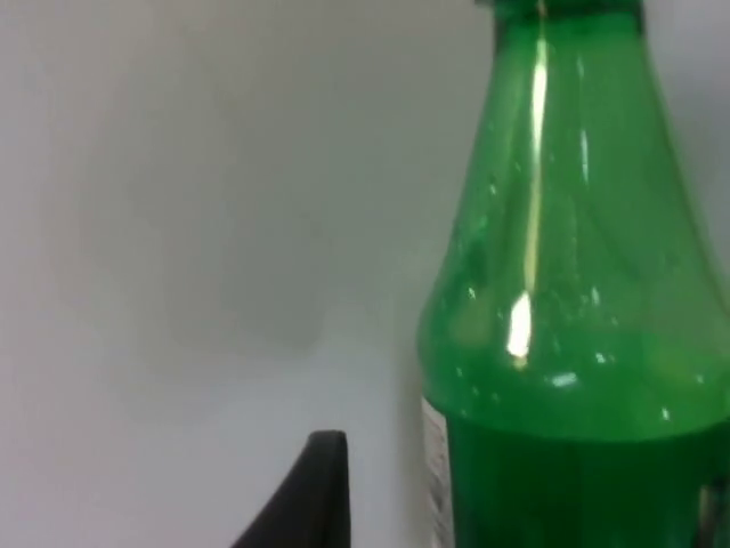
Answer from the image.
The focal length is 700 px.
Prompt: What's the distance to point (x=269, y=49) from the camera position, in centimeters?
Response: Roughly 14.7 centimetres from the viewpoint.

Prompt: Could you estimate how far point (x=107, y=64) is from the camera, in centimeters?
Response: 14.3 centimetres or so.

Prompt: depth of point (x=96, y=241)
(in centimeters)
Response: I'd say 15.0 centimetres.

